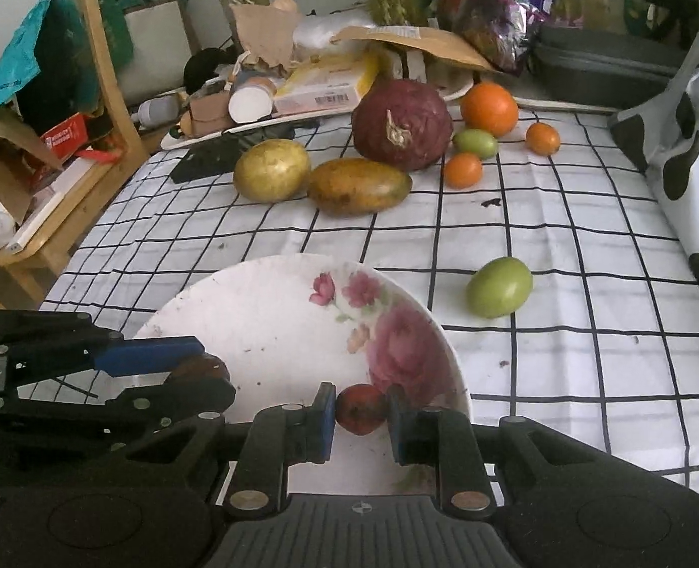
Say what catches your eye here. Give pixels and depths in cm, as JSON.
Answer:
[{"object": "green fruit", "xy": [499, 287], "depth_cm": 18.0}, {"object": "yellow fruit", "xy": [271, 170], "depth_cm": 27.7}, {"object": "wooden chair", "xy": [112, 80], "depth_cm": 67.1}, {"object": "brown mango", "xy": [359, 186], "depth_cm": 25.1}, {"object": "small dark red fruit", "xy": [361, 408], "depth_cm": 12.5}]

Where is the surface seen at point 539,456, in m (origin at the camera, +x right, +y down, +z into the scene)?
(0.040, 0.036, 0.066)

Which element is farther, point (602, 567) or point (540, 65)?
point (540, 65)

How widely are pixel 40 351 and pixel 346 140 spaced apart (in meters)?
0.317

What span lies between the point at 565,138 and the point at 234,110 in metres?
0.362

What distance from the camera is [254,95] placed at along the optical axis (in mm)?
398

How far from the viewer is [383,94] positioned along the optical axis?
0.839ft

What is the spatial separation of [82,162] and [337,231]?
2.489 feet

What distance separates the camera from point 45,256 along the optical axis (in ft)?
1.853

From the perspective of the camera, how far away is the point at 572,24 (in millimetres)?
346

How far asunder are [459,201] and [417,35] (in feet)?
0.769

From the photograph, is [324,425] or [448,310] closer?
[324,425]

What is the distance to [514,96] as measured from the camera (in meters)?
0.330

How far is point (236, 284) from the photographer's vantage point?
0.719 ft

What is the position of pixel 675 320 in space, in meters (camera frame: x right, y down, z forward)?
(0.187, 0.019, 0.156)

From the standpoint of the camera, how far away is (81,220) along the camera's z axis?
653 millimetres

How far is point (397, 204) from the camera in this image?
0.273 meters

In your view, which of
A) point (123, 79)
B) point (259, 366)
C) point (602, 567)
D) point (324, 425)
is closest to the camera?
point (602, 567)
